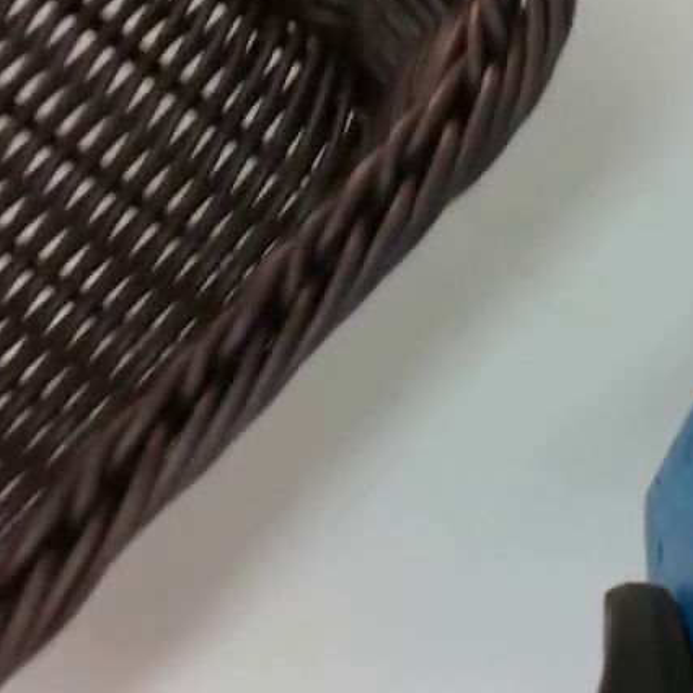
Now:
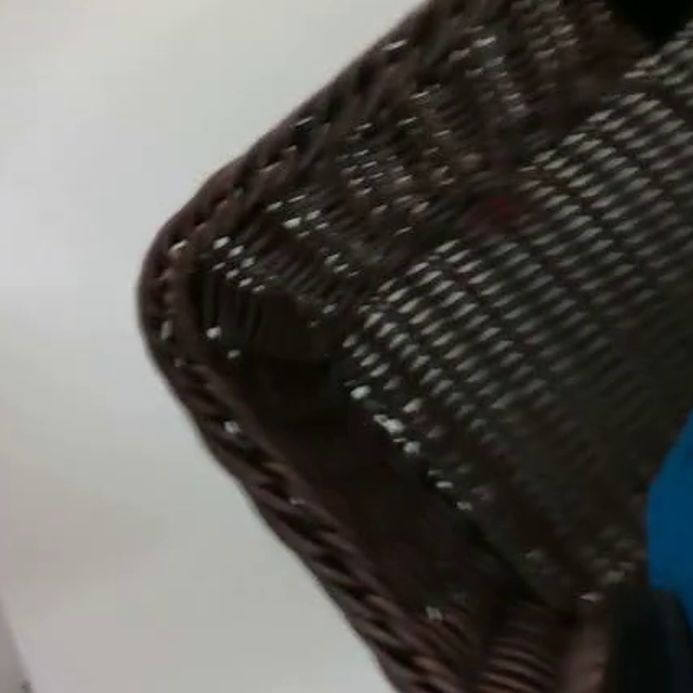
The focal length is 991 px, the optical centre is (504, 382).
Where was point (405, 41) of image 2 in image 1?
out of view
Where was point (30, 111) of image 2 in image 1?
out of view
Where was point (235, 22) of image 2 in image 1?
out of view
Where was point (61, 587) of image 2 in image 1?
out of view
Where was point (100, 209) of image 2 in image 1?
out of view
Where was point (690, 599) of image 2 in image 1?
on the gripper
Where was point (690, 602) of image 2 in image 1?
on the gripper
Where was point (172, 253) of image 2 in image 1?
out of view
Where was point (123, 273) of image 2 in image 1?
out of view
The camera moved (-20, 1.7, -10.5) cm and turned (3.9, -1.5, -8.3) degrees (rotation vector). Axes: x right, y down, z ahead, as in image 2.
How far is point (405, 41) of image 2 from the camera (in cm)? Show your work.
In image 1: out of view, so can't triangulate
Depth by eye ≈ 28.2 cm
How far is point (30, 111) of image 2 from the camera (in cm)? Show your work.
In image 1: out of view, so can't triangulate
Depth by eye ≈ 46.9 cm
